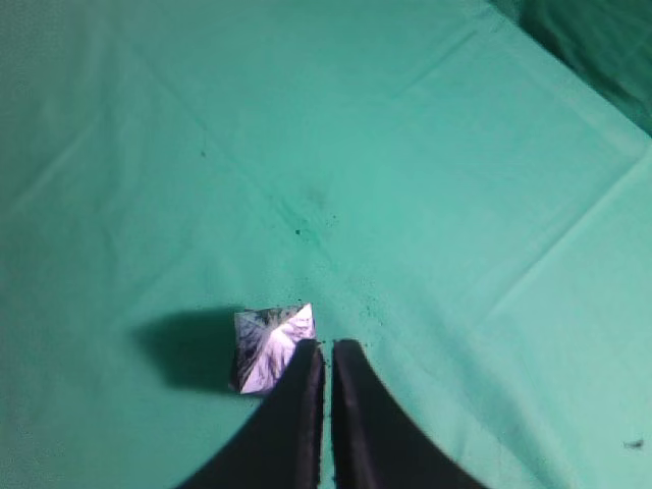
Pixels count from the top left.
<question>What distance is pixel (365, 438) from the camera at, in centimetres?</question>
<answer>7.5 cm.</answer>
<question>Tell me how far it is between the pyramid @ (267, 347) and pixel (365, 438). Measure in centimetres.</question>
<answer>I'd say 29.4 cm.</answer>
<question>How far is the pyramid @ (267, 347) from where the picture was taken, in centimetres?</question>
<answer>Around 35.9 cm.</answer>
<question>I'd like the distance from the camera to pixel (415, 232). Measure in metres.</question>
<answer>0.496 m or so.</answer>
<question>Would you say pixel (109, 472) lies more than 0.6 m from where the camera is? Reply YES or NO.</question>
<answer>NO</answer>
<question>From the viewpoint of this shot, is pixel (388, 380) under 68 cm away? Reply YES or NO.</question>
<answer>YES</answer>
